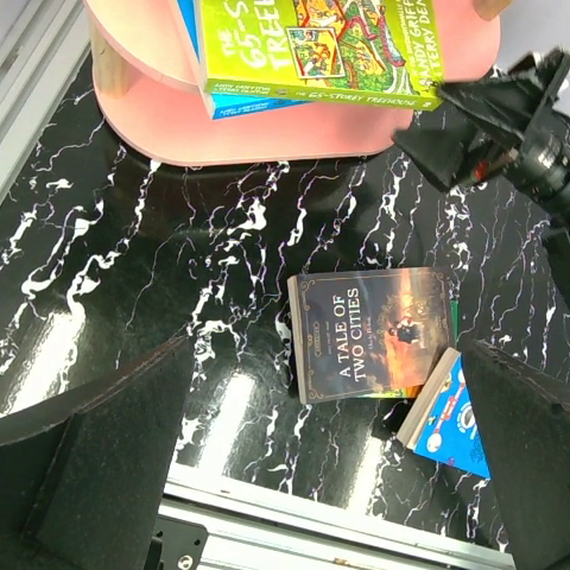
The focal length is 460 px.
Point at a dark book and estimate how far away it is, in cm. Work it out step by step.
Position in the image: (372, 329)
Edges: (367, 271), (378, 392)
Apparent size = sqrt((378 - 367)**2 + (392 - 271)**2) = 121 px
Physical size ~ 14.5 cm
Depth = focal length * physical size / apparent size = 460 * 14.5 / 121 = 55.1 cm
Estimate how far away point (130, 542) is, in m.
0.10
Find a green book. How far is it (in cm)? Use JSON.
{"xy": [363, 52], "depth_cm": 35.8}
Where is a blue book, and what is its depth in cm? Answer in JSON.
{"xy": [439, 432], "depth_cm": 56.3}
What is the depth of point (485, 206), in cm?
70.3
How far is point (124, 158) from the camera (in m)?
0.51
